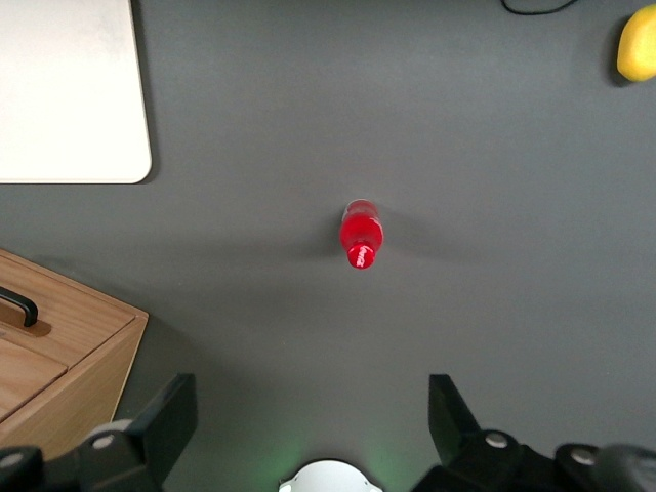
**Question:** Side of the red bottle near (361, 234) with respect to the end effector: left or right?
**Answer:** Hmm, right.

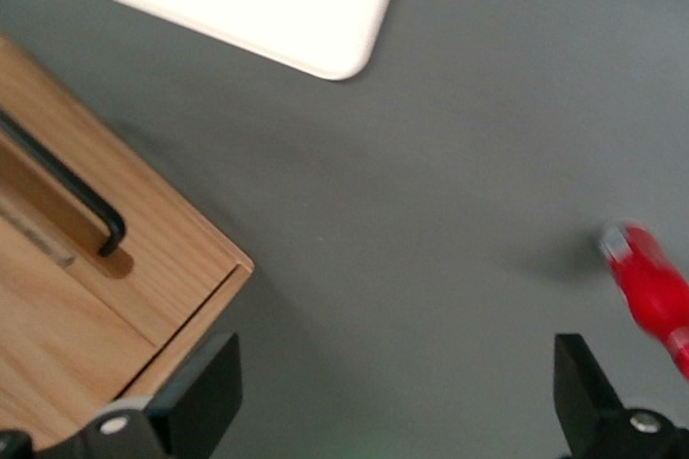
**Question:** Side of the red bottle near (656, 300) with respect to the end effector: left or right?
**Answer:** Hmm, right.

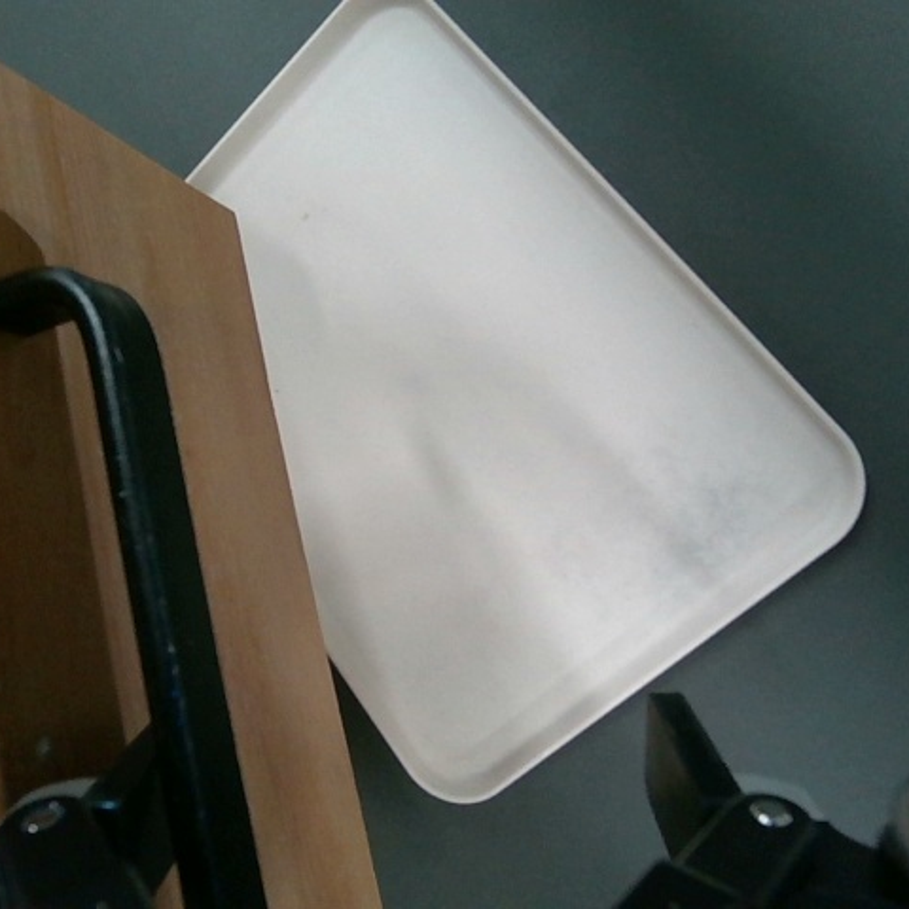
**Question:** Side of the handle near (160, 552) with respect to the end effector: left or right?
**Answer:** Hmm, left.

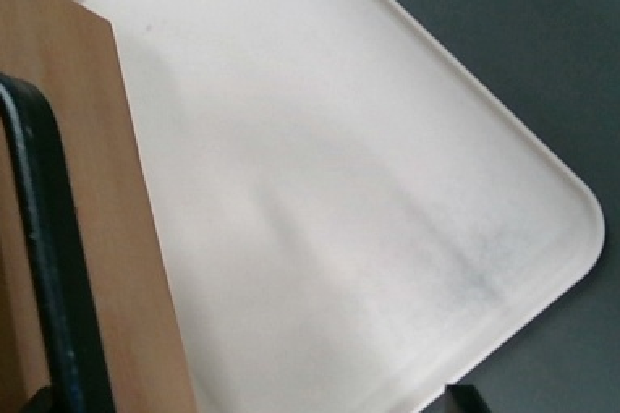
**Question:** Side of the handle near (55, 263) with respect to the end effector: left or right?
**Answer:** Hmm, left.

